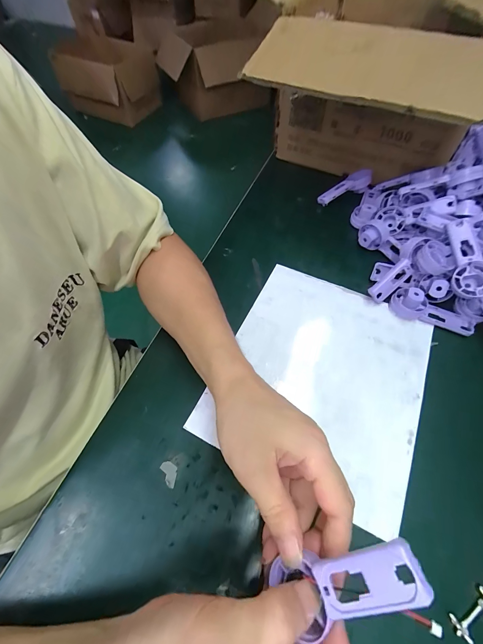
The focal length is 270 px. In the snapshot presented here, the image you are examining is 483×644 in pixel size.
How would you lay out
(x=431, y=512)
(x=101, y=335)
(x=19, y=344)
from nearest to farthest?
(x=19, y=344) < (x=431, y=512) < (x=101, y=335)

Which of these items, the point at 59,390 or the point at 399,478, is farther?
the point at 59,390

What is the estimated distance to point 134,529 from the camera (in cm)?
23.8

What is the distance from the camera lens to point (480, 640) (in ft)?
0.655

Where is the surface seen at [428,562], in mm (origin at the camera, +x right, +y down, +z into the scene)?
(152, 196, 222)

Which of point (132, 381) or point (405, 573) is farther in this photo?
point (132, 381)

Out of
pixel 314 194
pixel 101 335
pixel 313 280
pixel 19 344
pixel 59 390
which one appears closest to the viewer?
pixel 19 344

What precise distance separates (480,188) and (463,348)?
0.747ft

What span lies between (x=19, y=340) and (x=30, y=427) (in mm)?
107

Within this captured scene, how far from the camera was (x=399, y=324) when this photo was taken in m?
0.337

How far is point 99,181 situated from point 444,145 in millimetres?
451

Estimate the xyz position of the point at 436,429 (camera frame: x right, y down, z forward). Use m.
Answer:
(0.196, 0.109, 0.275)

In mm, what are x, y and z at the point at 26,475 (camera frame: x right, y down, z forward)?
(-221, 158, 281)

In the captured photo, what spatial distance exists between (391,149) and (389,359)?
1.126 ft

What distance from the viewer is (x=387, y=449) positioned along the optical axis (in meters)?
0.263

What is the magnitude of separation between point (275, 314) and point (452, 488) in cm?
24.0

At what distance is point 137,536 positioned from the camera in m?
0.235

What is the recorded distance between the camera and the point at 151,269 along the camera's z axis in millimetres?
302

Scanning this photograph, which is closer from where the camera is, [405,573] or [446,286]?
[405,573]

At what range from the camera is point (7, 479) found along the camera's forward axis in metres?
0.266

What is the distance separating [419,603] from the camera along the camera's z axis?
125 millimetres

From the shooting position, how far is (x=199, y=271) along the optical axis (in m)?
0.303

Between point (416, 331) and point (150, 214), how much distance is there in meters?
0.342
